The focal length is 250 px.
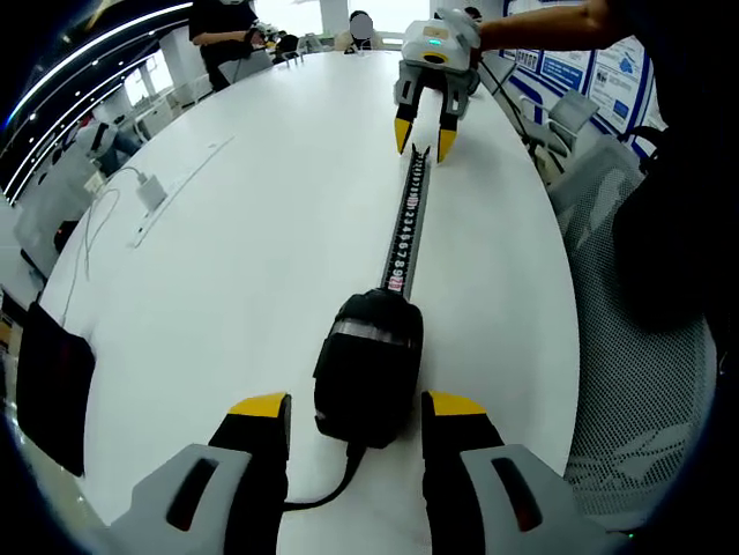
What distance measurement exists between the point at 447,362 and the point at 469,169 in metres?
0.264

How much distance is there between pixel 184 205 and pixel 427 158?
0.365 metres

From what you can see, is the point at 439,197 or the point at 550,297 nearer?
the point at 550,297

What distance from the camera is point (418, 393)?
164 mm

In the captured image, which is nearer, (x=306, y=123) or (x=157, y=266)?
(x=157, y=266)

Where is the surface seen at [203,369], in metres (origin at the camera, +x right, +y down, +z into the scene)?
(-0.139, 0.076, 0.172)

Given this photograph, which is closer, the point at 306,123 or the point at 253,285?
the point at 253,285

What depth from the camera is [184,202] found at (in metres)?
0.288

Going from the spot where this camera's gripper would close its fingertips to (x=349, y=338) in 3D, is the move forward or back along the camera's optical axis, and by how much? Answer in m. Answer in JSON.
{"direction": "back", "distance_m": 0.018}

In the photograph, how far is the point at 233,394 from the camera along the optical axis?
162mm

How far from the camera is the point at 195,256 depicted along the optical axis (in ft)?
0.765

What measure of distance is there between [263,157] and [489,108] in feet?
1.863

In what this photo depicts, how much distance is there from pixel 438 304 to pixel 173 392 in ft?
0.835

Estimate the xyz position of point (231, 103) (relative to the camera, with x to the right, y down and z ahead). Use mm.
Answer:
(-436, -592, 560)

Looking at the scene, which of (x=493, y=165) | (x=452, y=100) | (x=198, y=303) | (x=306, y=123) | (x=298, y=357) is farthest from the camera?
(x=306, y=123)

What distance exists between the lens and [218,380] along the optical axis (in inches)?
6.58

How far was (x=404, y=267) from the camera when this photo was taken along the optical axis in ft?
0.678

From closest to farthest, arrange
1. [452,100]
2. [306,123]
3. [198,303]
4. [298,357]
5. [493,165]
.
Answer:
[298,357], [198,303], [452,100], [493,165], [306,123]

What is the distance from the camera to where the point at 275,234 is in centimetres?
24.1

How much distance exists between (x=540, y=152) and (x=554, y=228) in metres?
2.302

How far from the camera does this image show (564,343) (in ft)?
0.563

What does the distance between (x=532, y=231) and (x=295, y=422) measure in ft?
1.025

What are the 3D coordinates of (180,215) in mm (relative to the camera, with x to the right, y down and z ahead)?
(-265, -97, 274)

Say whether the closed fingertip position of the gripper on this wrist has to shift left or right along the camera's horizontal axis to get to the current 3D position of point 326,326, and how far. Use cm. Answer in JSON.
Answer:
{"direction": "left", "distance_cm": 3.3}

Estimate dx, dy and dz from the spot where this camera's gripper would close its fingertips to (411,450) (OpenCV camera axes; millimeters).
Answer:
(31, 60, 27)

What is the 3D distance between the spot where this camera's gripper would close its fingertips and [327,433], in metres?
0.029

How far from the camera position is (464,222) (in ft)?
0.796
